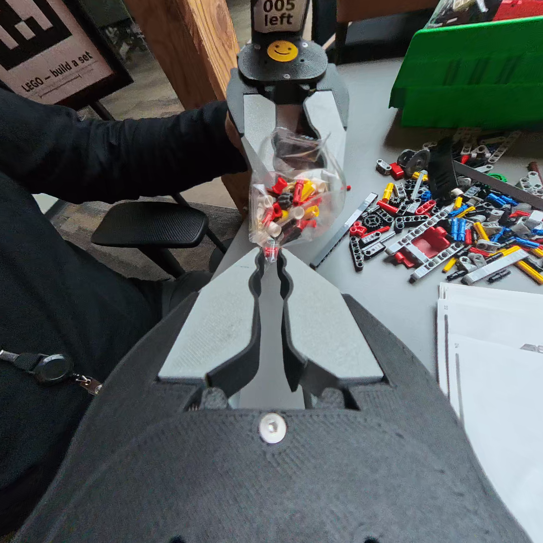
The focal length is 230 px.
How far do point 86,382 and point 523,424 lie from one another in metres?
0.393

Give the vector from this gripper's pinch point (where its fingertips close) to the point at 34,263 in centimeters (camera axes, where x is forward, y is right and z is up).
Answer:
(10.9, -27.2, -0.4)

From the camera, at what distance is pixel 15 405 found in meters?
0.217

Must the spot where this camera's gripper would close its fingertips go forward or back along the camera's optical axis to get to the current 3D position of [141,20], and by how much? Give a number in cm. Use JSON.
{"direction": "forward", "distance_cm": 42.1}

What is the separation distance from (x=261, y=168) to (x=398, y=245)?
6.23 inches

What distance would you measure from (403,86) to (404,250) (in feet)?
0.673

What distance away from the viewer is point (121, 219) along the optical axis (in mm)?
421

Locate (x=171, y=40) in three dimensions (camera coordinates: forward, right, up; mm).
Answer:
(590, -259, 597)

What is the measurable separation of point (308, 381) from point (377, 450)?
1.02 inches

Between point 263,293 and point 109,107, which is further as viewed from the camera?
point 109,107

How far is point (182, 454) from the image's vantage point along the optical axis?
46mm

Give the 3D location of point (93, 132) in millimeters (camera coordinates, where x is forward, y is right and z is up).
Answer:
(322, -252, 196)

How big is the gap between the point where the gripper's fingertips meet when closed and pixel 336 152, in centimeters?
8.8

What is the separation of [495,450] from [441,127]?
344 mm

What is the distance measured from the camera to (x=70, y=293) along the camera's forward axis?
0.941ft

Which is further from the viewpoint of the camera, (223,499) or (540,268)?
(540,268)

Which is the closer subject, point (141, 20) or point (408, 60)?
point (408, 60)

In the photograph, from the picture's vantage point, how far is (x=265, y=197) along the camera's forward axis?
0.139 m

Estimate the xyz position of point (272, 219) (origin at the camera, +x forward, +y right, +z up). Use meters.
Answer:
(0.134, 0.000, 0.031)

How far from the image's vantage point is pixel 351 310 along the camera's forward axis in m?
0.087

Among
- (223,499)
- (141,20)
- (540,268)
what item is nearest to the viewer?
(223,499)

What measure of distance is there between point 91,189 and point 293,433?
437 mm

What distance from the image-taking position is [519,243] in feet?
0.660

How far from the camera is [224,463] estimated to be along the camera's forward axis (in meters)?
0.045

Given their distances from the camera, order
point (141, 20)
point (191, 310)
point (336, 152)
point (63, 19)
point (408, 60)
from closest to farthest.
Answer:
1. point (191, 310)
2. point (336, 152)
3. point (408, 60)
4. point (63, 19)
5. point (141, 20)

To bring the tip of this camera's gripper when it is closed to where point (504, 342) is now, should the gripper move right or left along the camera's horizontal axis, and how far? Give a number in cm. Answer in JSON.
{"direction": "right", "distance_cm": 18.1}

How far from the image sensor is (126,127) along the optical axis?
31.8 centimetres
